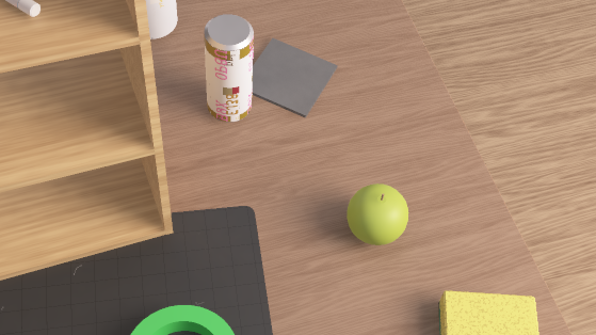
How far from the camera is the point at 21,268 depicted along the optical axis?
912 mm

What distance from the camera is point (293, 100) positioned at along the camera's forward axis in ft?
3.491

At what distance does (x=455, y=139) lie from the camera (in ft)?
3.456

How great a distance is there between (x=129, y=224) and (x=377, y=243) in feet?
0.884

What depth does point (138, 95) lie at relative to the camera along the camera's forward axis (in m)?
0.831

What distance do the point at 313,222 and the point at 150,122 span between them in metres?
0.260

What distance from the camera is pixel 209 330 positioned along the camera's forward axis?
2.847 ft

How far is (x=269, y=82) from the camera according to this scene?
42.42 inches

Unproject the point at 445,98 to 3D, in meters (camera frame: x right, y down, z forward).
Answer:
(0.186, -0.087, 1.089)

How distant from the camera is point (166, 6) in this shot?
42.19 inches

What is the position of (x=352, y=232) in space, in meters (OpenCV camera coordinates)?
(0.060, 0.071, 0.946)

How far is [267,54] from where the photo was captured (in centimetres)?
110.3

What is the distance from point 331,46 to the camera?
1.125 meters

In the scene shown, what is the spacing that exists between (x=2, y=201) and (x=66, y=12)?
32.6 cm

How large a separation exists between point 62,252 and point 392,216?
350 millimetres

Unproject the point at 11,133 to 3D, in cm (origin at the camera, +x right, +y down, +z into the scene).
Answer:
(-26.4, -3.1, 82.1)
